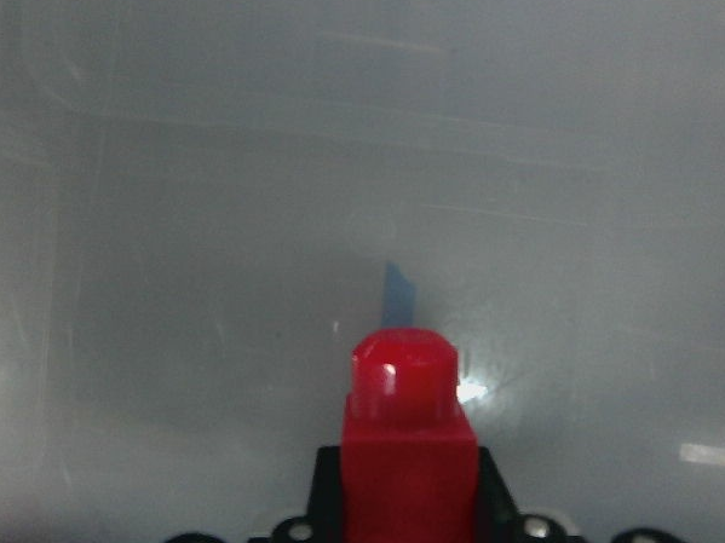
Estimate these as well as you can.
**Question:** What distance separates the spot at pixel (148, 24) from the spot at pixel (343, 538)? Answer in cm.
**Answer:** It's about 13.6 centimeters.

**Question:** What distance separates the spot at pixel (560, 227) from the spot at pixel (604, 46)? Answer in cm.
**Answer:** It's about 5.6 centimeters.

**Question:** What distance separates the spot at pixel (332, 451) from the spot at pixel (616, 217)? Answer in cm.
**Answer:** It's about 11.3 centimeters.

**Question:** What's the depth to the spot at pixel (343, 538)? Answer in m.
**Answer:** About 0.121 meters.

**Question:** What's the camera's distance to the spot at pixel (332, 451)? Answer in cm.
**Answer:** 14.5 centimeters or so.

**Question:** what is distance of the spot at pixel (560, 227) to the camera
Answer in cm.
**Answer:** It's 17.3 centimeters away.

